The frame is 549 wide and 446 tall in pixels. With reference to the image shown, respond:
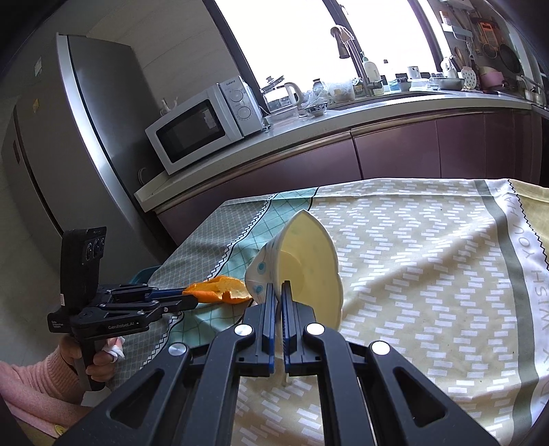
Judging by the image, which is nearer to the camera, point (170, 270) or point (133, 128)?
point (170, 270)

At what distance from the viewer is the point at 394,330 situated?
13.8 centimetres

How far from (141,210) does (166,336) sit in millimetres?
626

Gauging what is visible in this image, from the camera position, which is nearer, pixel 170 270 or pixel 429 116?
pixel 170 270

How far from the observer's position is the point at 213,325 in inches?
8.05

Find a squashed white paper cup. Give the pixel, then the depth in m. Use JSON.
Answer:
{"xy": [309, 271], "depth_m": 0.150}

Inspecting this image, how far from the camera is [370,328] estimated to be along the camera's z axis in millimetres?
149

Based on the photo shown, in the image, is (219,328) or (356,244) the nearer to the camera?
(219,328)

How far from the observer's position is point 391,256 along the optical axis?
0.641ft

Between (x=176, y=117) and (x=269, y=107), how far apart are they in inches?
19.41

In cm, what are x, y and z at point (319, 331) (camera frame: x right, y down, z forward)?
(1.8, 3.8, 7.8)

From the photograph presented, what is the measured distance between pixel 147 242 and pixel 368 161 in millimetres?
807

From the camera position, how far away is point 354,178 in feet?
2.045

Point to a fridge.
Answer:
[79, 130]

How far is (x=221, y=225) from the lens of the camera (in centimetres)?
40.3

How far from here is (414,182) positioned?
26.1 centimetres

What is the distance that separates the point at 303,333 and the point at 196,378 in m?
0.046

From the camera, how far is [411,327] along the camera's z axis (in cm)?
13.2

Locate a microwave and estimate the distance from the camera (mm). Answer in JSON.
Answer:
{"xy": [202, 124], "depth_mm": 691}

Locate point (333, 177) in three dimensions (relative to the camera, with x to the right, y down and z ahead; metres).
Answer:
(0.181, -0.187, 0.623)
